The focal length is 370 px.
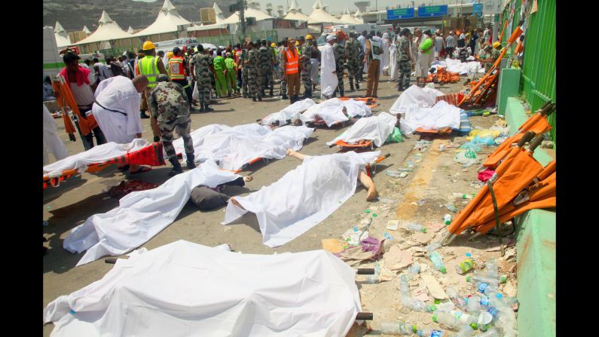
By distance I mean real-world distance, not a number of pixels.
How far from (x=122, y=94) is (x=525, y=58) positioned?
6.79 m

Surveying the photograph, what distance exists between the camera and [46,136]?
5.39 m

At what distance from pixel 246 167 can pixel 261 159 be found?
0.35 meters

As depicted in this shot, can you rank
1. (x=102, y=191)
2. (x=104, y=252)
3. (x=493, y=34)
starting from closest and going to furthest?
(x=104, y=252)
(x=102, y=191)
(x=493, y=34)

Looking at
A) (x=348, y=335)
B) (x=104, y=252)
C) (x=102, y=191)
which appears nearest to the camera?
(x=348, y=335)

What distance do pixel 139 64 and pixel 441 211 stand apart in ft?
22.2

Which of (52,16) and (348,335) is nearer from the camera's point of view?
(348,335)

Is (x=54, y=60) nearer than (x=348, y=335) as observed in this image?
No

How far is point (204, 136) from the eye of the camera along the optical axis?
668 centimetres

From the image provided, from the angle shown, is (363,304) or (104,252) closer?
(363,304)

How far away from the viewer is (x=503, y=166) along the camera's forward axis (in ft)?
9.41

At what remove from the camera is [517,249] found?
280 cm

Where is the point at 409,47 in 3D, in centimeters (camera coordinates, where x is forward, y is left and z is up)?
(1013, -303, 332)

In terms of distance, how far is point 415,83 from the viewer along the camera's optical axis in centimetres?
1245

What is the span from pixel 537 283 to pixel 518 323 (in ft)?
1.20

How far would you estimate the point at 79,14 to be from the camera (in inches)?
2660

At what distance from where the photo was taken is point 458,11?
57875 millimetres

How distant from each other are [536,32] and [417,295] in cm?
492

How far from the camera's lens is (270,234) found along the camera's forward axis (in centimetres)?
374

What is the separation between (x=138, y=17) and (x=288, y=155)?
279 ft

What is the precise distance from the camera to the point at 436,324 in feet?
7.87

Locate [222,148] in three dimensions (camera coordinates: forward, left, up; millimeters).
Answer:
(6305, 1315, 348)

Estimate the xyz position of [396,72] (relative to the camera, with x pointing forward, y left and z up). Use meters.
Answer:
(13.75, -3.63, 3.57)
